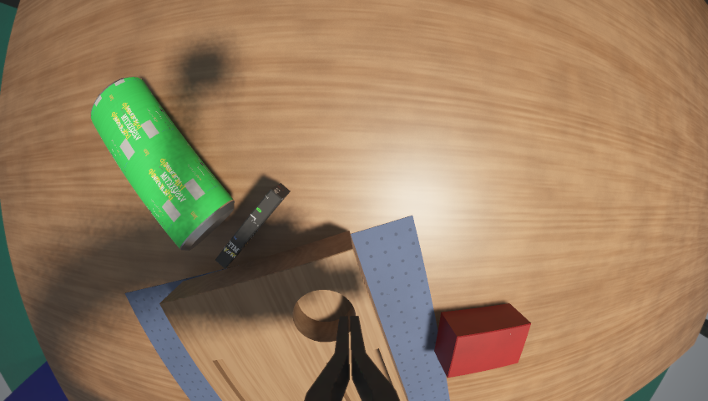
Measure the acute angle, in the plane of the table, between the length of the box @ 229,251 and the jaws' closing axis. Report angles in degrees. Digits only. 47
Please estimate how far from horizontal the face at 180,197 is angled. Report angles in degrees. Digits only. 24
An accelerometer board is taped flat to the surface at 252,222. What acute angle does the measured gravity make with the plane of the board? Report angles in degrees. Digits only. 90
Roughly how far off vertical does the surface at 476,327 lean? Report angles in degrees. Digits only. 0
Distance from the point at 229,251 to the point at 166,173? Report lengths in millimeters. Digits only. 66
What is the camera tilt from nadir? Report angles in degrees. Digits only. 10
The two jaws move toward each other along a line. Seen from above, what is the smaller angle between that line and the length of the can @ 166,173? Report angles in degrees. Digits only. 51
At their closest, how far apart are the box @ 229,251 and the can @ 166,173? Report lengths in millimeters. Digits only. 13
